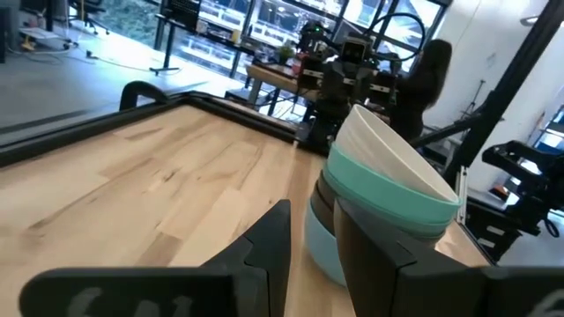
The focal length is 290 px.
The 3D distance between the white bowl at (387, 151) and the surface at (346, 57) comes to 0.38 meters.
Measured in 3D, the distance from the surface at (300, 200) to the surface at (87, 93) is 3.05 meters.
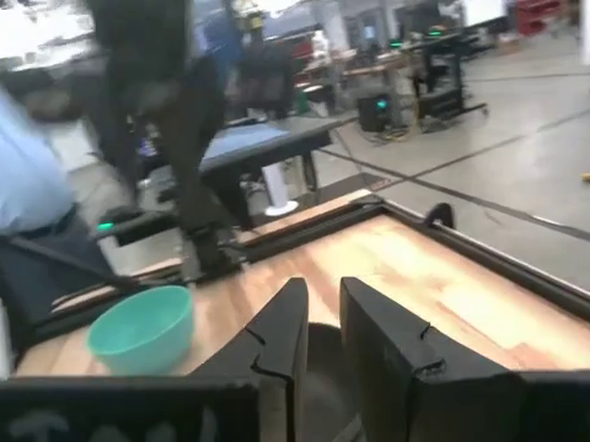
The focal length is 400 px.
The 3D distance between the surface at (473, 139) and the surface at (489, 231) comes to 1.93 meters.
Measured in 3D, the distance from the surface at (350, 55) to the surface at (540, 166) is 2.91 meters.
